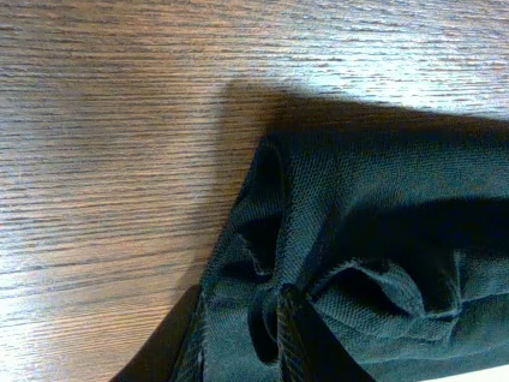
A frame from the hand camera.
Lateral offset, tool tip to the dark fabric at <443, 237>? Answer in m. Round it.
0.07 m to the right

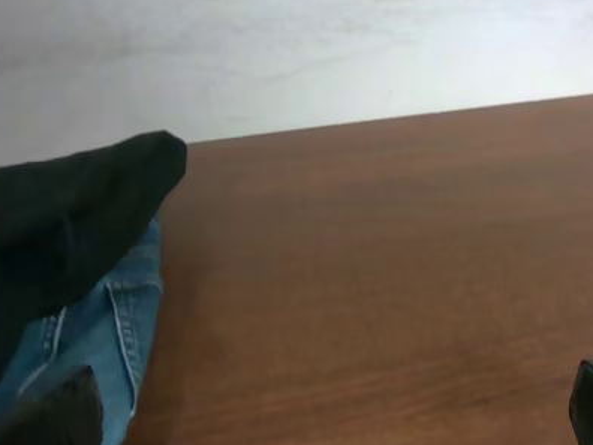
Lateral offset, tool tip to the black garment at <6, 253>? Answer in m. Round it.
0.18 m to the left

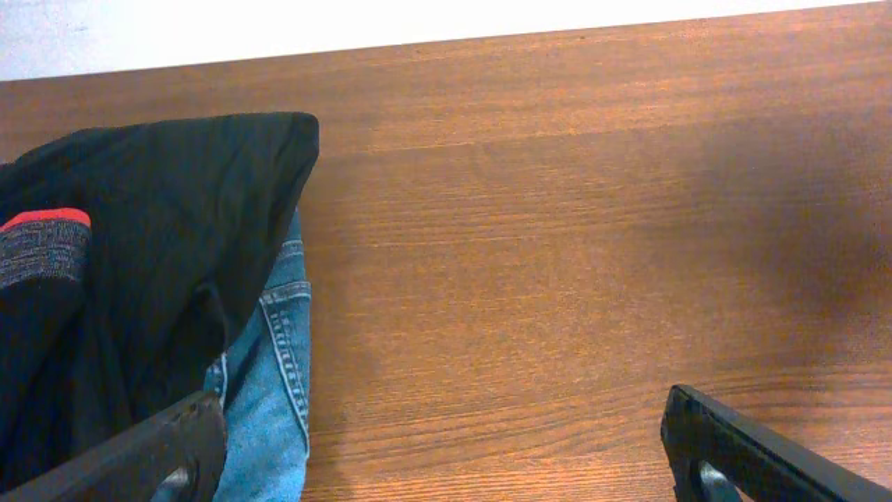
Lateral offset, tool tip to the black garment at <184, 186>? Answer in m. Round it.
0.18 m to the left

